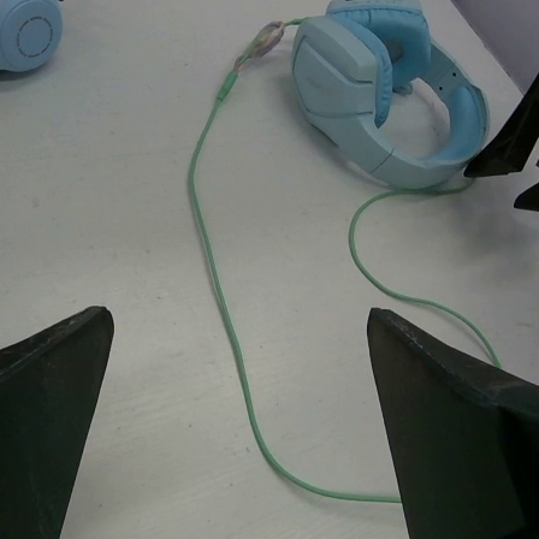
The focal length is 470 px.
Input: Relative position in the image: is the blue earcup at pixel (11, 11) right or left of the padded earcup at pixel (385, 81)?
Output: left
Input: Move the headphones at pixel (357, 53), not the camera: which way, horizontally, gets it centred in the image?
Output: left
